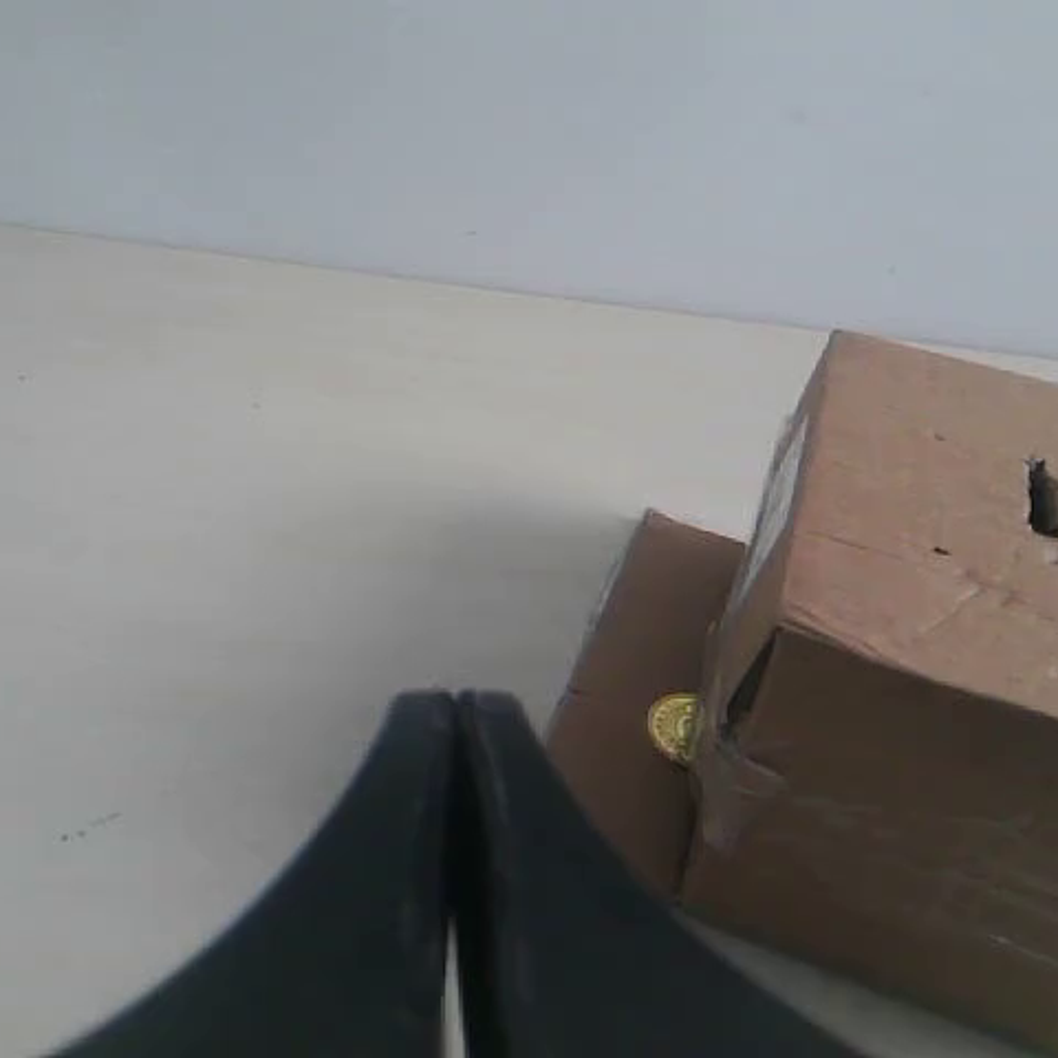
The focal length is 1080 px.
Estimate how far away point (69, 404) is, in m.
0.52
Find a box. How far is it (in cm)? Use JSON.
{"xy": [926, 772], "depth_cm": 26.8}
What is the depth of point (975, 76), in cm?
59.3
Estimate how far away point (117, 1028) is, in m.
0.06
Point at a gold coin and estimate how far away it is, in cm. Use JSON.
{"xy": [675, 717], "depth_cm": 37.9}
